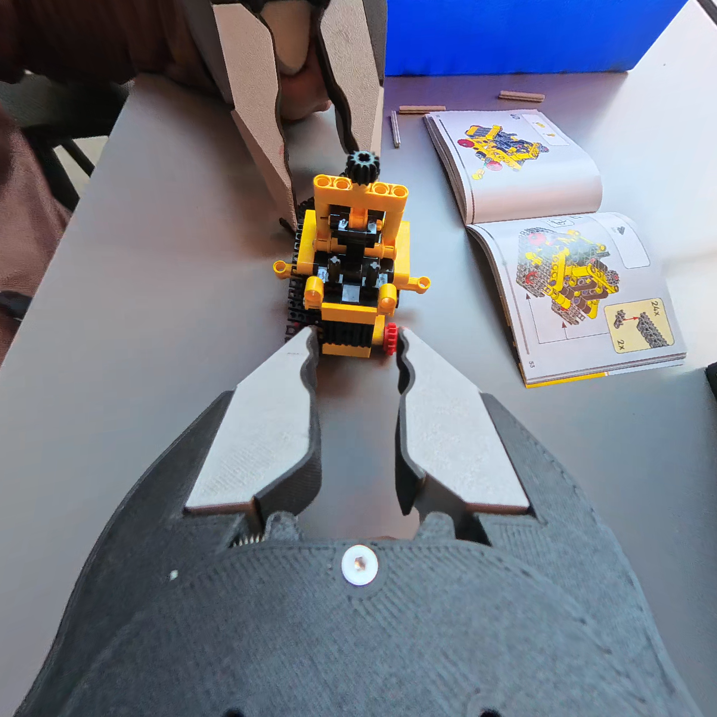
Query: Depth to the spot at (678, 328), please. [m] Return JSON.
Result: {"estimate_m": 0.179}
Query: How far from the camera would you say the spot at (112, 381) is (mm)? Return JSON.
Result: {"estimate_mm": 162}
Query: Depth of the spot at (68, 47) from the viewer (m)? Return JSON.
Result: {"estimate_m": 0.243}
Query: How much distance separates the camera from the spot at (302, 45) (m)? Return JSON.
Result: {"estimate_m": 0.180}
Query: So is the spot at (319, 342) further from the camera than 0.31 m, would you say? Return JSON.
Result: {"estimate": false}
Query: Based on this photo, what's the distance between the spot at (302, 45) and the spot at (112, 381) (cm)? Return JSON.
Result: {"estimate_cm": 22.3}
